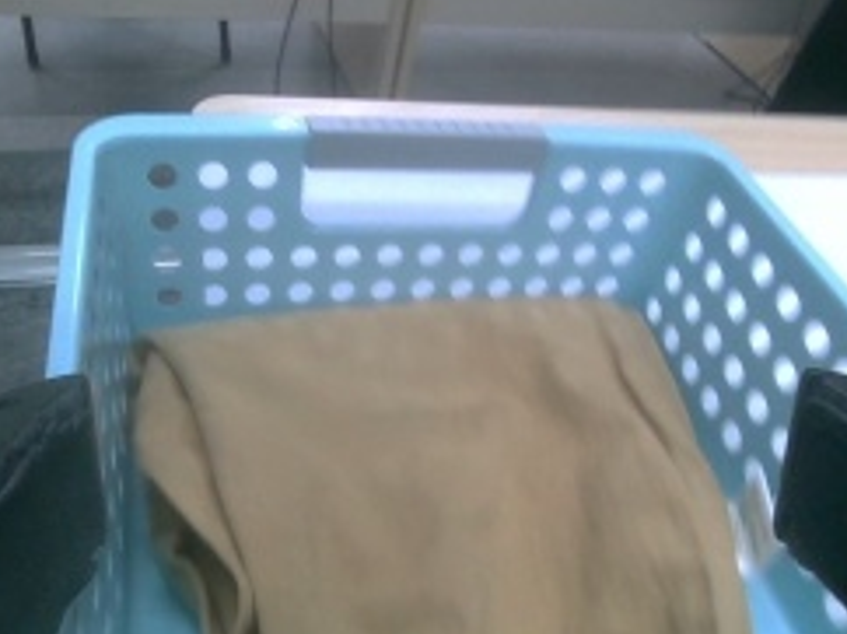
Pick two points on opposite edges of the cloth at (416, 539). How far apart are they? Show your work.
Actual size ≈ 15.7 cm
Edges: (155, 539), (729, 539)
Size in pixels = 729 - 155 = 574 px
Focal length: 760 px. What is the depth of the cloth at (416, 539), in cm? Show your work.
Depth = focal length * actual size / size in pixels = 760 * 15.7 / 574 = 20.8 cm
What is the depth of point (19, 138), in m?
1.389
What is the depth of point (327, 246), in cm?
25.9
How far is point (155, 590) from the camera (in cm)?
21.0
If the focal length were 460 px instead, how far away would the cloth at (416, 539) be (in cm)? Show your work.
Depth = focal length * actual size / size in pixels = 460 * 15.7 / 574 = 12.6 cm
